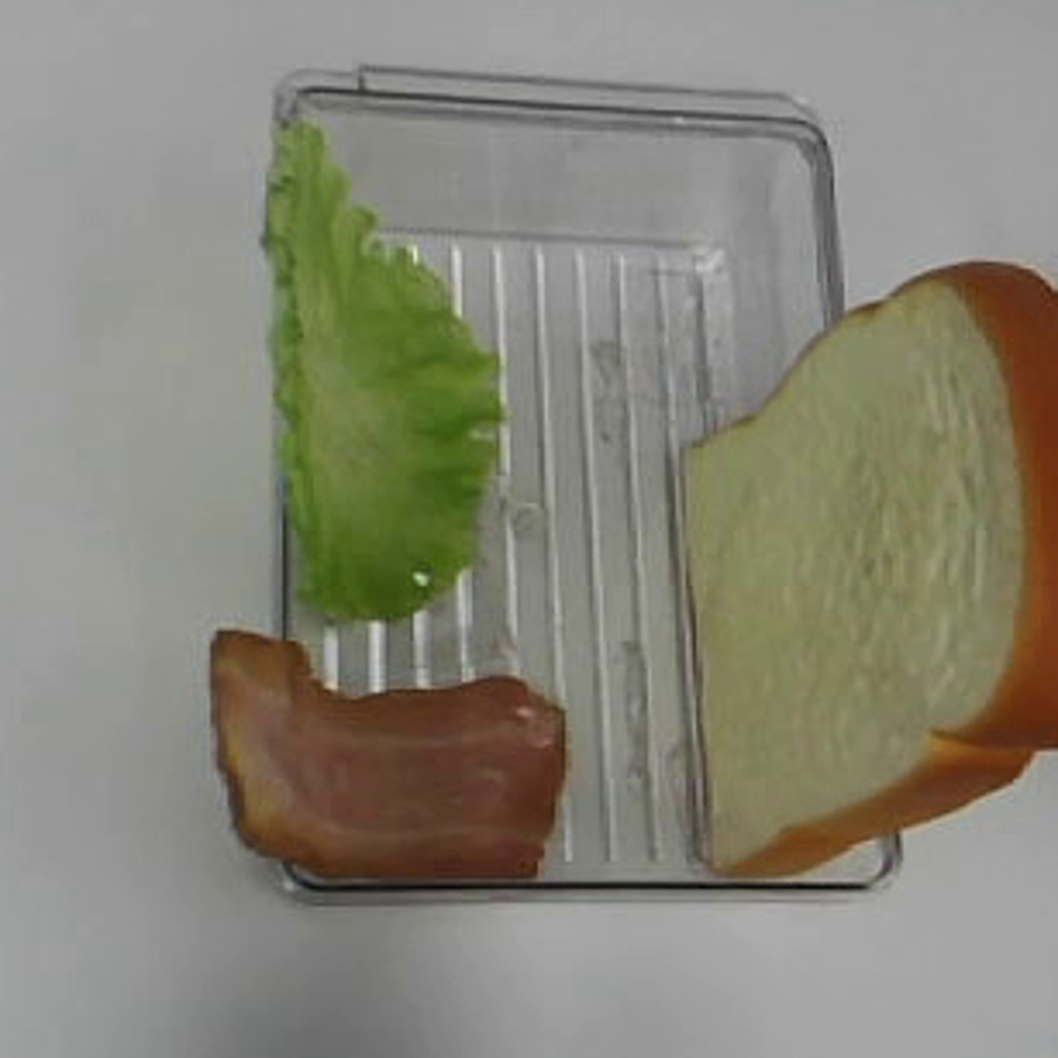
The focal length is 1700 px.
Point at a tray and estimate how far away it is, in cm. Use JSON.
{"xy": [632, 239], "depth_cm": 45.2}
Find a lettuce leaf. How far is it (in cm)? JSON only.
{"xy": [387, 387], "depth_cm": 41.7}
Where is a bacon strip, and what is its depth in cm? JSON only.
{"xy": [401, 784], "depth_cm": 39.0}
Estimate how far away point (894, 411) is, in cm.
33.1
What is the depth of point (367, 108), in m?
0.398
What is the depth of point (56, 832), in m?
0.383
